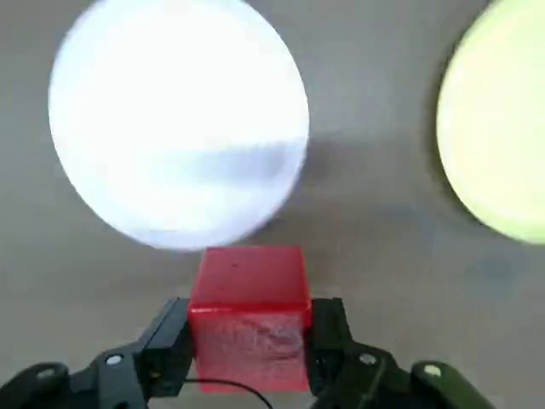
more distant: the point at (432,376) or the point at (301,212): point at (301,212)
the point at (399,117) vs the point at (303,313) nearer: point at (303,313)
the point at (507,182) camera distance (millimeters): 246
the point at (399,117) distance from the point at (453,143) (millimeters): 42
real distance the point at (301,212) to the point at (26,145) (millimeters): 223
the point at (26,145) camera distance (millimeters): 257
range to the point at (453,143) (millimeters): 236
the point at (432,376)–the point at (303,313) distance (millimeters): 45
